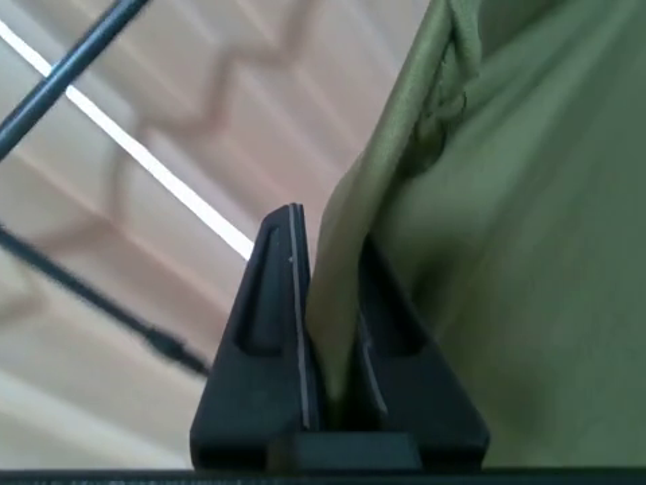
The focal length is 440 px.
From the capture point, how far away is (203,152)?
0.62 metres

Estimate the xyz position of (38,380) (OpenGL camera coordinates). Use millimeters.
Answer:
(-440, -214, -631)

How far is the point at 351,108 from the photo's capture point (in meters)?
0.72

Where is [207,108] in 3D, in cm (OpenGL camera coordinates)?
(-16.9, 19.6, -62.4)

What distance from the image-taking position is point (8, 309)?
58.8 centimetres

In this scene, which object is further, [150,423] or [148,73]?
[150,423]

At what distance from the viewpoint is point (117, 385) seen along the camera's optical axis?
2.325 ft

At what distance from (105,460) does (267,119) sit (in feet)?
2.16

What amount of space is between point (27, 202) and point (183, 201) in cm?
20.7

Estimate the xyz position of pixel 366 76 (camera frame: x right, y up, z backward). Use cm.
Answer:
(6.7, 26.5, -70.6)

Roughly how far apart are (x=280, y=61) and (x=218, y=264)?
1.056 ft

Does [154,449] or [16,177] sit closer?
[16,177]

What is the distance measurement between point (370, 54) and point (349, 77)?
48mm

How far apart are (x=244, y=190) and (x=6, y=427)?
535 mm

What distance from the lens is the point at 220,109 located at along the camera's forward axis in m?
0.63

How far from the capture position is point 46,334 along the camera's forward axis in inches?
24.60

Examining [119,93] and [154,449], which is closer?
[119,93]

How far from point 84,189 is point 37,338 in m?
0.25

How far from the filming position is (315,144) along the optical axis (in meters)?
0.72

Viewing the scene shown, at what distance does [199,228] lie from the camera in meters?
0.64

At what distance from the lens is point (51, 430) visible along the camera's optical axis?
675 mm
